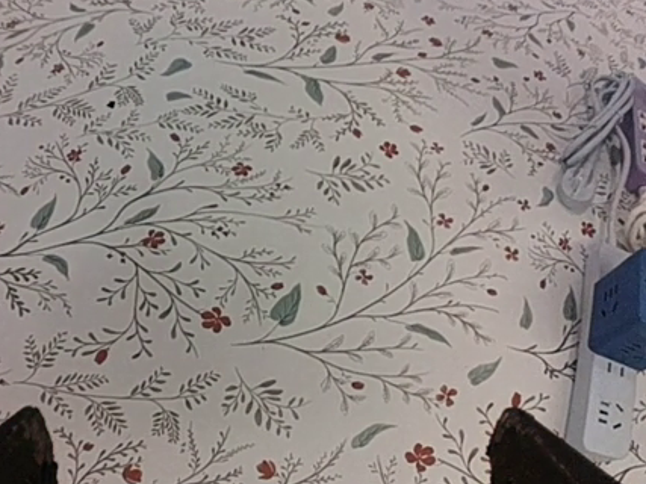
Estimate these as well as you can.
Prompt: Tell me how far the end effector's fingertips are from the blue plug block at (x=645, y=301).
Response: Approximately 29.7 cm.

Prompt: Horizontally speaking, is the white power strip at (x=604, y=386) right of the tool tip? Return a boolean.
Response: True

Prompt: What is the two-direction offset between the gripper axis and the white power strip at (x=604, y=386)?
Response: The gripper should go 23.3 cm right and 16.5 cm down.

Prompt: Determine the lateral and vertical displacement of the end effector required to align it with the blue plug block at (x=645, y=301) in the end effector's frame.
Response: The sideways and vertical offset from the gripper's axis to the blue plug block at (x=645, y=301) is 24.0 cm right and 9.5 cm down.

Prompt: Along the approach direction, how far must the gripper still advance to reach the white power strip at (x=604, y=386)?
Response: 14.1 cm more.

